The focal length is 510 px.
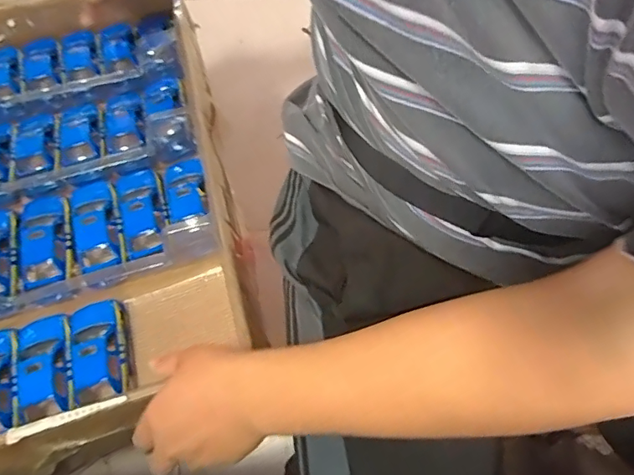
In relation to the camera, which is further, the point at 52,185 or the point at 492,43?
the point at 52,185

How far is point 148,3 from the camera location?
30.50 inches

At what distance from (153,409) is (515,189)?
315 millimetres

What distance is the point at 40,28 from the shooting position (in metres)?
0.840

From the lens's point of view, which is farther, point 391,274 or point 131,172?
point 131,172

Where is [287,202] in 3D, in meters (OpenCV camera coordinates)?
(-0.027, -0.033, 0.481)

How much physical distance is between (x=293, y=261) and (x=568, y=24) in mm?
272

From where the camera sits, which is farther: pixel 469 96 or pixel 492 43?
pixel 469 96

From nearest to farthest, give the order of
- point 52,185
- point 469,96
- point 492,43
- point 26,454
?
1. point 492,43
2. point 469,96
3. point 26,454
4. point 52,185

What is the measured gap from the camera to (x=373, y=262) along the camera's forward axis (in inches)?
14.48

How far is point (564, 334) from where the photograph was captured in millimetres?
257

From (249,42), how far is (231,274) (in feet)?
2.790

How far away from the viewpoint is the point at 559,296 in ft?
0.897

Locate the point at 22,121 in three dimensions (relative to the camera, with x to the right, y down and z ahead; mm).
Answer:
(-394, -156, 702)

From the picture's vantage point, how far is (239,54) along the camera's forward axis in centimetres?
116.0

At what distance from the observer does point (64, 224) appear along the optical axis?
610 millimetres

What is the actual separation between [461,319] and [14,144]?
63.3cm

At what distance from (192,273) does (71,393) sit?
169mm

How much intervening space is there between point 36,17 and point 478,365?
2.774 ft

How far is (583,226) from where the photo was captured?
0.300 metres

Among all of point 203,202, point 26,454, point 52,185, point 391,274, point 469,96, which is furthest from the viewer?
point 52,185

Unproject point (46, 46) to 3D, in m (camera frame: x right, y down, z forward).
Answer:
(-0.396, -0.281, 0.766)

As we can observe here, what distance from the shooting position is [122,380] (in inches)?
20.70
